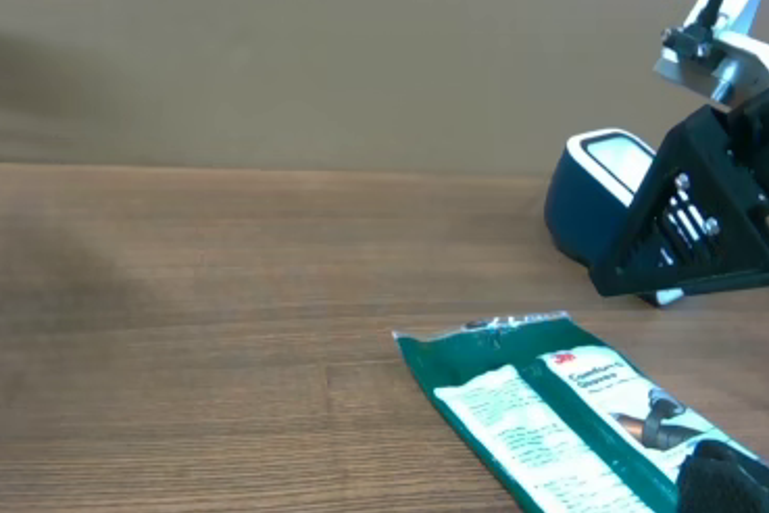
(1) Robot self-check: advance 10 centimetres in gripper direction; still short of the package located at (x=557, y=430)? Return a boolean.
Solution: True
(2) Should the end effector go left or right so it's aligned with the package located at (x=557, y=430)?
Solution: Right
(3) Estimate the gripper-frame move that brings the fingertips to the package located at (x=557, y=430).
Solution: Right 11.7 centimetres, down 16.5 centimetres and forward 19.7 centimetres
